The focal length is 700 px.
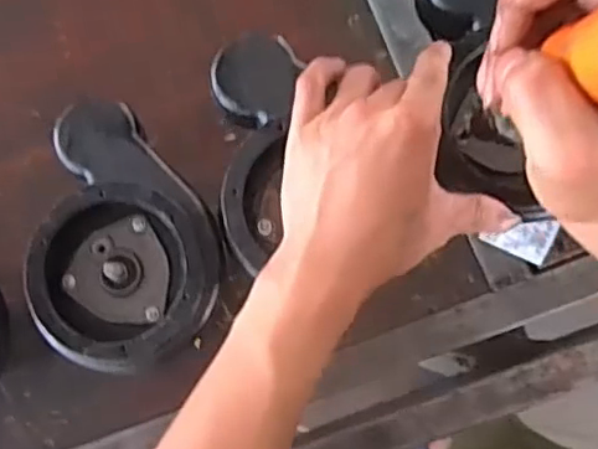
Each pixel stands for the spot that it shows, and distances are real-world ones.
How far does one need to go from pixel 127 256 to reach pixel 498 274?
32.3 centimetres

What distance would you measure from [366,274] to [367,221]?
0.026m

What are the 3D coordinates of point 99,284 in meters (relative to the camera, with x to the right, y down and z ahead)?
(-0.125, 0.038, 0.424)

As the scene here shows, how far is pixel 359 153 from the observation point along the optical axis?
1.171ft

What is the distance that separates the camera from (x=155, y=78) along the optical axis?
0.620 metres

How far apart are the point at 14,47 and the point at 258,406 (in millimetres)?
463

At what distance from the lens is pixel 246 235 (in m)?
0.416

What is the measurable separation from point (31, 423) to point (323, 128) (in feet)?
1.264

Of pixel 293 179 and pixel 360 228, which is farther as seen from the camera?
pixel 293 179

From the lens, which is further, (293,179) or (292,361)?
(293,179)

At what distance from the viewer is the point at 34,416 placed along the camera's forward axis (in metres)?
0.576

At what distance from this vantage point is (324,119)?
0.391 meters

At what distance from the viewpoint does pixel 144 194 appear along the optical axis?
0.417 metres

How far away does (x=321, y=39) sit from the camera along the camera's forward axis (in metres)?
0.628

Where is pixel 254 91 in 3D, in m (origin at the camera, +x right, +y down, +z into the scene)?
(-0.028, -0.079, 0.428)

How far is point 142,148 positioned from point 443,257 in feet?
0.936

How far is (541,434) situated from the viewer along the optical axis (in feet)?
2.625

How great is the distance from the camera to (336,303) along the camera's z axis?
0.336 metres

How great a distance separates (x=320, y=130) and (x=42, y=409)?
0.368m

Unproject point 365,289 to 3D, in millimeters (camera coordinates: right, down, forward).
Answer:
(31, 32, 340)
